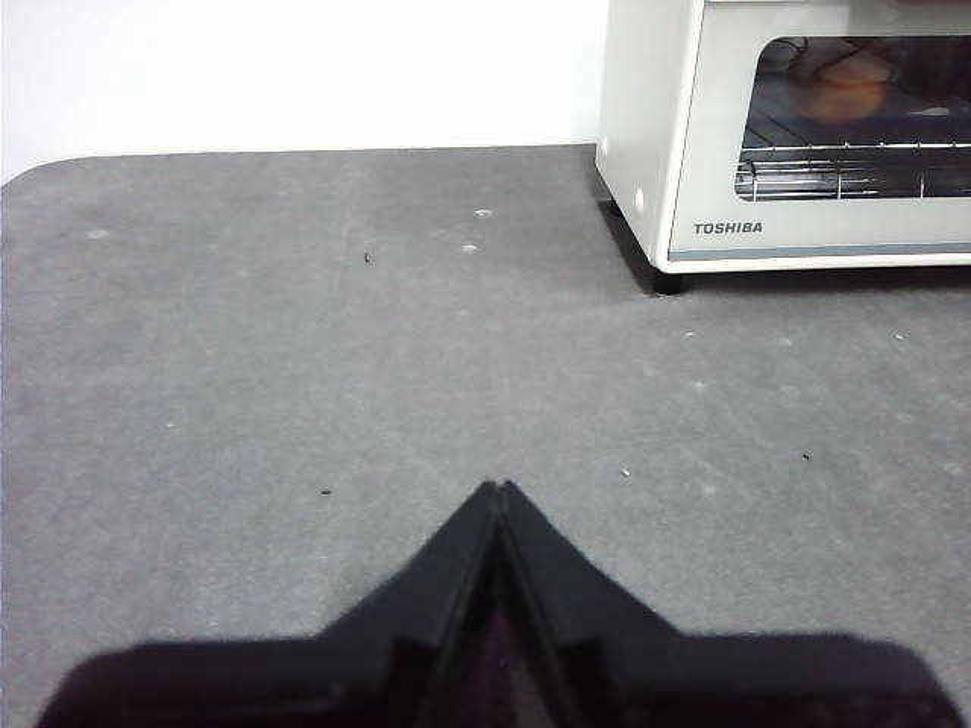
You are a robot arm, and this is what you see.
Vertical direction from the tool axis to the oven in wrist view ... up
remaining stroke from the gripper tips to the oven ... 304 mm
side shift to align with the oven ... right by 150 mm
